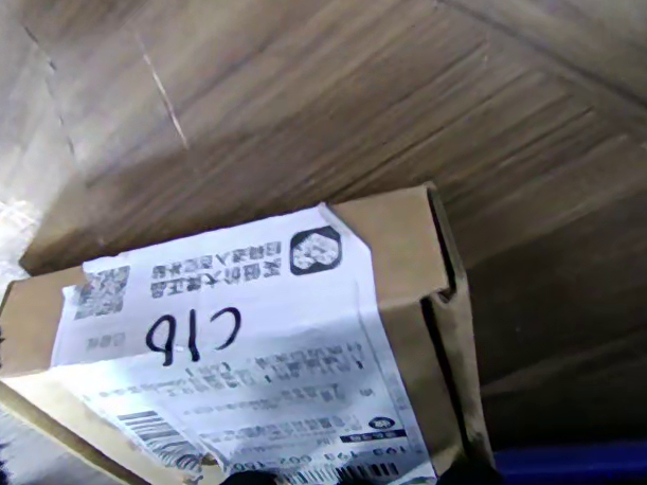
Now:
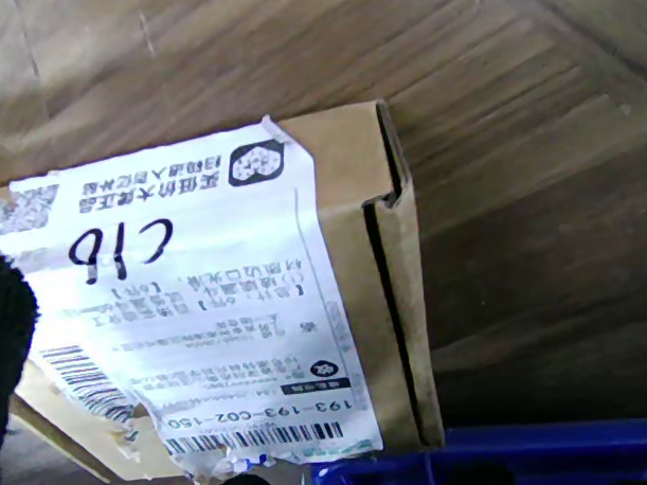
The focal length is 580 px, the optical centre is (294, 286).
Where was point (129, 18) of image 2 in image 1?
[155, 100]
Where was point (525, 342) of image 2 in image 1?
[564, 366]
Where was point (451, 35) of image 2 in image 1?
[462, 92]
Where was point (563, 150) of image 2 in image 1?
[586, 188]
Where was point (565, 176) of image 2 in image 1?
[590, 211]
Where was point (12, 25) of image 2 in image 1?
[48, 112]
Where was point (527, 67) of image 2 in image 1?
[541, 115]
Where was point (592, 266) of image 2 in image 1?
[626, 292]
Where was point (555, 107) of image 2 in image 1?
[573, 149]
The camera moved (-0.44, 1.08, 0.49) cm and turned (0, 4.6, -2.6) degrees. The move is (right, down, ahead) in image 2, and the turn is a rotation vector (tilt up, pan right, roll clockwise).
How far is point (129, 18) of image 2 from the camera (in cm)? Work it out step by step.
In image 1: (155, 100)
Lens distortion: small
Corrected for the turn = (155, 100) rotated by (0, -4.6, 2.6) degrees = (114, 89)
Shift in y = 89 - 18 = 71 px
Pixels from centre = 89 - 286 = -197 px
Depth = (focal length * move down - pixels from centre * move ahead) / shift = (580 * 1.08 - (-197) * 0.49) / 71 = (626.4 - (-96.53)) / 71 = 722.93 / 71 = 10.2 cm
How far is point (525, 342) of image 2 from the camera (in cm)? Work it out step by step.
In image 1: (564, 366)
Lens distortion: small
Corrected for the turn = (564, 366) rotated by (0, -4.6, 2.6) degrees = (506, 374)
Shift in y = 374 - 342 = 32 px
Pixels from centre = 374 - 286 = 88 px
Depth = (focal length * move down - pixels from centre * move ahead) / shift = (580 * 1.08 - 88 * 0.49) / 32 = (626.4 - 43.12) / 32 = 583.28 / 32 = 18.2 cm
